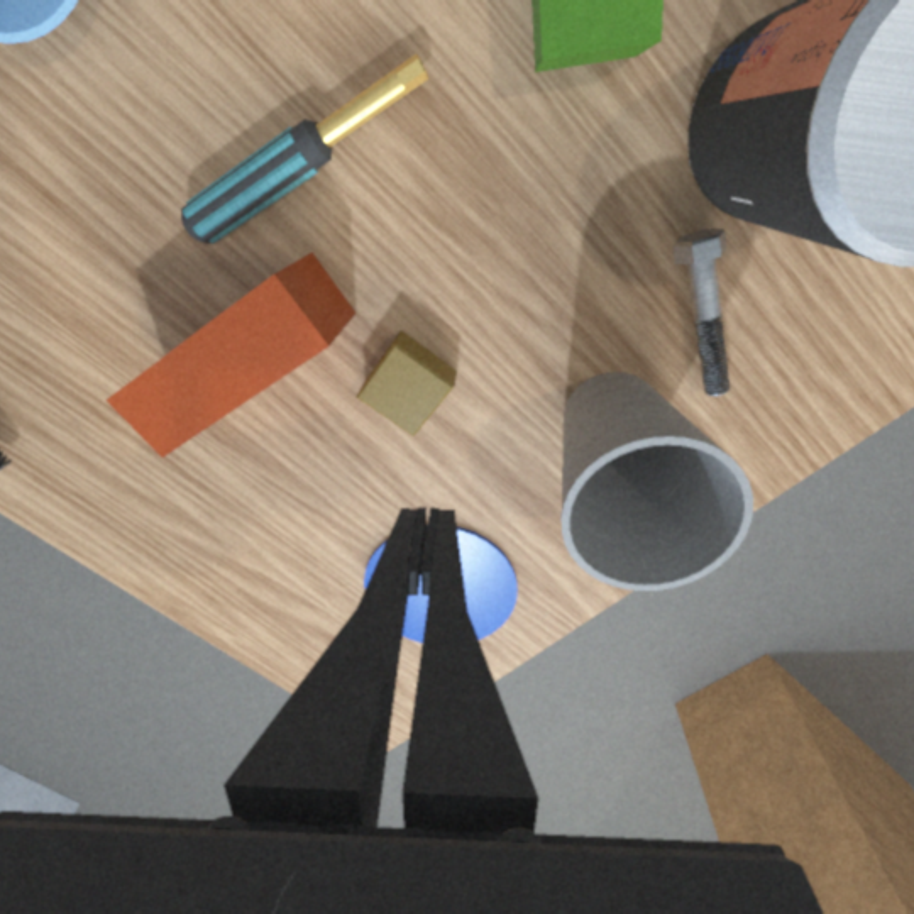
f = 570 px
distance gripper fingertips→the can seen at <887, 126>? I need it in centimetres. 14.5
Relative to the gripper, how far over to the left or right is the bolt seen at <706, 303>? I need it in centimetres. right by 11.2
What's the lateral misalignment of the block seen at <236, 356> relative to the jaws? I need it in centimetres. left by 8.7
What translation, sideways and vertical only, points the jaws at the screwdriver seen at <290, 159>? I need it in centimetres. left by 6.4 and up by 8.1
I need to know whether the cup seen at <645, 491> is less than 30 centimetres from the hand's fingertips. Yes or no? yes
How far should the end effector advance along its axis to be level with the bolt seen at <706, 303>? I need it in centimetres. 13.4
How far are the tips of the gripper jaws from the block seen at <407, 383>? I need it in centimetres. 13.2
